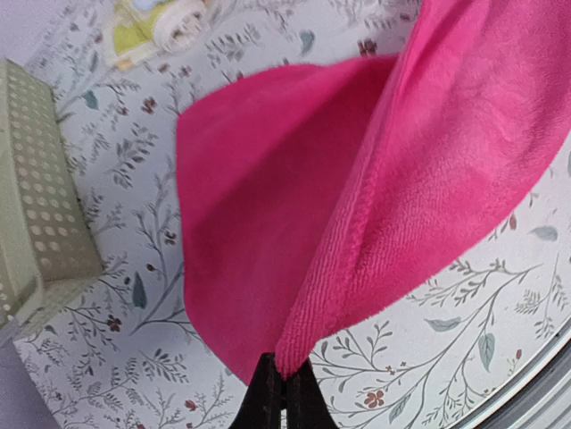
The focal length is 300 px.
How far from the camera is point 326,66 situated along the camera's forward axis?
0.218 m

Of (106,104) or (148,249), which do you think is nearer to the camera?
(148,249)

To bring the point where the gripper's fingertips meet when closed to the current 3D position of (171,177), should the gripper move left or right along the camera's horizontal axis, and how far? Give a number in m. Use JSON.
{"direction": "left", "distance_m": 0.092}

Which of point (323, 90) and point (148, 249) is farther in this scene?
point (148, 249)

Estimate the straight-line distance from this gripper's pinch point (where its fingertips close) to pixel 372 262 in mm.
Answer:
101

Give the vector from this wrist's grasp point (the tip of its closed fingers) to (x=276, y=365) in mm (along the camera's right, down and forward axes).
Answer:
(-2, -5, -9)

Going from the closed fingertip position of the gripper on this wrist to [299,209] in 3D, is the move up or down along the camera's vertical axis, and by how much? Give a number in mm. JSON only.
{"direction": "up", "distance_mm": 52}

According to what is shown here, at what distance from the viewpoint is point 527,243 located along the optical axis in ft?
0.577

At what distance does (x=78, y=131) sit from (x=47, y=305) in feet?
0.598

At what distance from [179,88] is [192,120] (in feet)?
0.126

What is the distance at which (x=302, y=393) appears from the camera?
0.068m

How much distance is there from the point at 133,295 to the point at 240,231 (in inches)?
4.66

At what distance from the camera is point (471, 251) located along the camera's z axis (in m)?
0.186

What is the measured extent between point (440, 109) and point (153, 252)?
25.1cm

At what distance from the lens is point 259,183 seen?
0.230 metres

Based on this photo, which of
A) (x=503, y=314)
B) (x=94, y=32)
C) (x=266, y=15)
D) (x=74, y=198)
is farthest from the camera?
(x=94, y=32)

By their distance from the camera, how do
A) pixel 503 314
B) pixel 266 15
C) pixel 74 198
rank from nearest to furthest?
pixel 503 314 < pixel 266 15 < pixel 74 198

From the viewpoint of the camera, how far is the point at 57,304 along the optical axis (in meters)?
0.231

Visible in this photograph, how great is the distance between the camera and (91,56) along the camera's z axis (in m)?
0.280

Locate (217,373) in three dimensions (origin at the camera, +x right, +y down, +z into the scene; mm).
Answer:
(-53, 133, 221)

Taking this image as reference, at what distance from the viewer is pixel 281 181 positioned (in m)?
0.226

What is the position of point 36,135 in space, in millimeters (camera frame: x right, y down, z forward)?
(-252, -77, 234)

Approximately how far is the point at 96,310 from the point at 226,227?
16.6cm

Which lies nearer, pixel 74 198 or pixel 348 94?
pixel 348 94

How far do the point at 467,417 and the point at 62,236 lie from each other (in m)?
0.372

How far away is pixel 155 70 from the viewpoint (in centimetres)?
25.4

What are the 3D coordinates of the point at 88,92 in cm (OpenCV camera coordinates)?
(-21.6, -13.1, 27.4)
